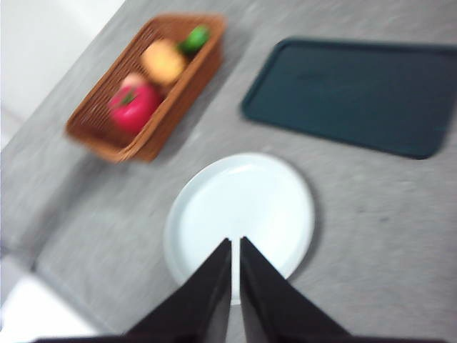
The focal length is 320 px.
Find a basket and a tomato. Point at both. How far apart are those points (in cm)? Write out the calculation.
Basket: pixel (91, 126), depth ≈ 57.1 cm
Tomato: pixel (132, 105), depth ≈ 48.1 cm
Offset across the image ≈ 10.3 cm
Depth offset = 57.1 - 48.1 = 9.0 cm
Distance = sqrt(offset across the image^2 + depth offset^2) = sqrt(10.3^2 + 9.0^2) = 13.7 cm
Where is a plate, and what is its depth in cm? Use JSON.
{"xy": [248, 194], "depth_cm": 40.7}
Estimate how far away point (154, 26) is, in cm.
60.0
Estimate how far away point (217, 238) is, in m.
0.39
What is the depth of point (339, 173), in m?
0.38
